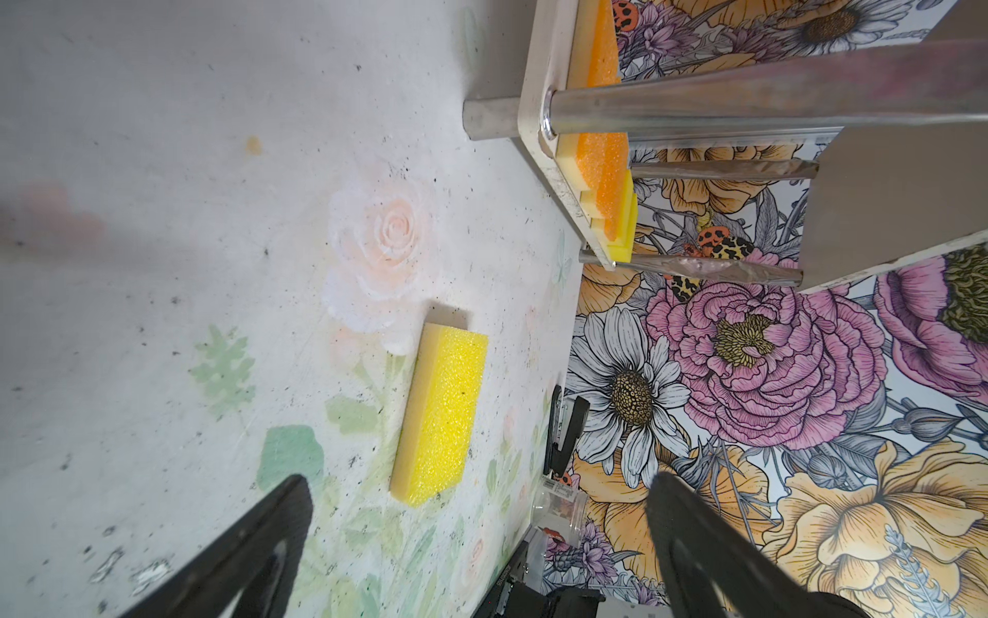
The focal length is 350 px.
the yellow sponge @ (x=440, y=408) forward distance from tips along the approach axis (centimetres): 12.3
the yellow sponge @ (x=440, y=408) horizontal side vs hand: left
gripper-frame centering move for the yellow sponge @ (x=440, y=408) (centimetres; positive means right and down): [-3.0, 8.6]
